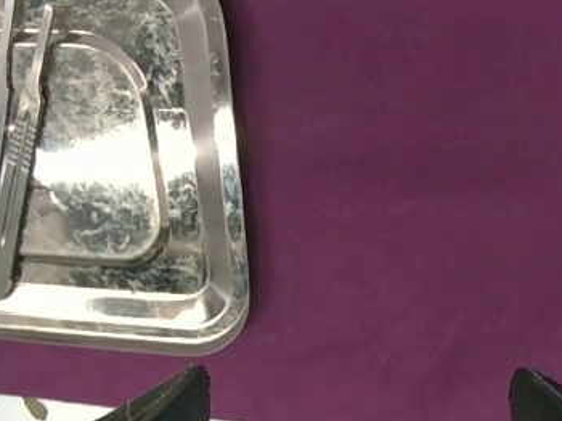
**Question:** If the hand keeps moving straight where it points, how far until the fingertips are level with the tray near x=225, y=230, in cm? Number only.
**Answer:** 10

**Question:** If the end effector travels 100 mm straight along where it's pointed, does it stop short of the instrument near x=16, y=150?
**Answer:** yes

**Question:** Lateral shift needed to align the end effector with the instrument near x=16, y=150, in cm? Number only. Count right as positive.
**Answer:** -14

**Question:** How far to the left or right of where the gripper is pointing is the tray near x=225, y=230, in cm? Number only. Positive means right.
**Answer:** -5

